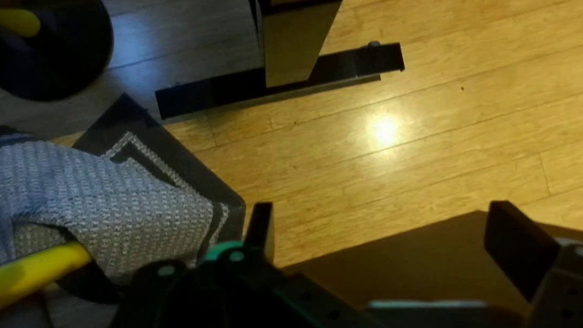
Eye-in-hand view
Find a yellow pole. Give the pixel, then the depth in inches. -> 24,280, 27 inches
